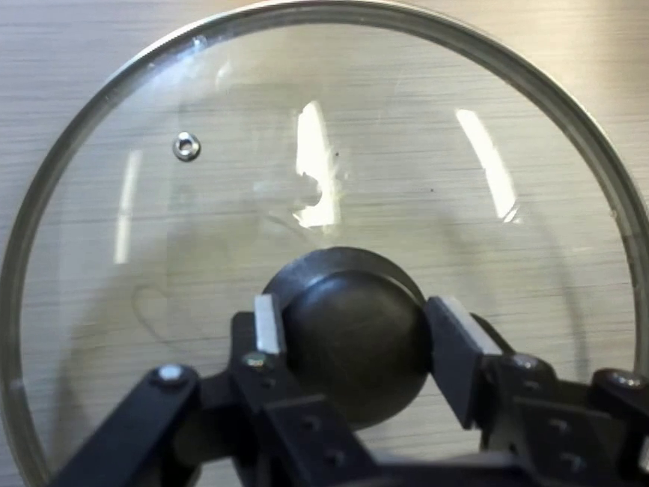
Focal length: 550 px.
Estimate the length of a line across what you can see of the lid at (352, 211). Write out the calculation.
True size ≈ 23.0 cm
Opposite edges: (2, 271), (622, 165)
Size in pixels = √((622 - 2)² + (271 - 165)²) = 629 px
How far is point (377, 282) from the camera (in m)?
0.16
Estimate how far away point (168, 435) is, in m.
0.10
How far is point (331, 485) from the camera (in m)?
0.08
